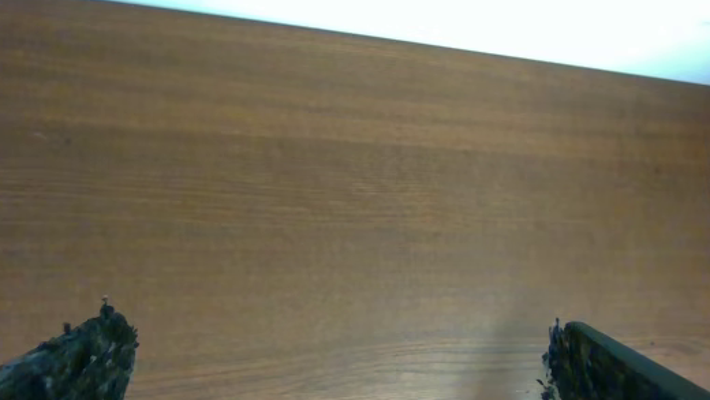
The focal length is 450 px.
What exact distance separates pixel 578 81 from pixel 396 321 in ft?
1.513

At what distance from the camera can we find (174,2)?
498 mm

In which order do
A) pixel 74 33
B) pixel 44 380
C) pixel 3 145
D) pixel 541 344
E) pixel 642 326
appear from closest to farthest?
pixel 44 380
pixel 3 145
pixel 74 33
pixel 541 344
pixel 642 326

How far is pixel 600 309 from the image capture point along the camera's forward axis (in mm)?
583

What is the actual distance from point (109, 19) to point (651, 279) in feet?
2.518

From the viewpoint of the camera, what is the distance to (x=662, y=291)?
2.037ft

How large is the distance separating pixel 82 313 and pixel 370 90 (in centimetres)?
39.4

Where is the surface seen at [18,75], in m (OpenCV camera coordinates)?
(-0.344, -0.127, 0.442)

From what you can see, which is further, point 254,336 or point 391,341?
point 391,341

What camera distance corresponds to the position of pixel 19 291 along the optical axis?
403mm

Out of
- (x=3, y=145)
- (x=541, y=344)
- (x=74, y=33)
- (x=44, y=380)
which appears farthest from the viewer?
(x=541, y=344)

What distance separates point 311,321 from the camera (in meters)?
0.474

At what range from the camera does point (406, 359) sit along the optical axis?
494mm

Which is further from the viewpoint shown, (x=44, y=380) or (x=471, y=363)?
(x=471, y=363)

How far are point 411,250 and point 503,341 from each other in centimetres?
15.6

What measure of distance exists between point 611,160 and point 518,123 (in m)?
0.161

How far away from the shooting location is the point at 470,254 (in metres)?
0.546

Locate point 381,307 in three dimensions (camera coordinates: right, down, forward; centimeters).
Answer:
(3.0, 12.0, 49.9)

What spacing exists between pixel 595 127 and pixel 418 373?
0.445 metres

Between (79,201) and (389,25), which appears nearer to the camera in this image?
(79,201)

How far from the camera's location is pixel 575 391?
0.092 meters

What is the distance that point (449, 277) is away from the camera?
531mm

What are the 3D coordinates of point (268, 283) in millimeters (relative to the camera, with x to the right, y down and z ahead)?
(-91, 87, 469)
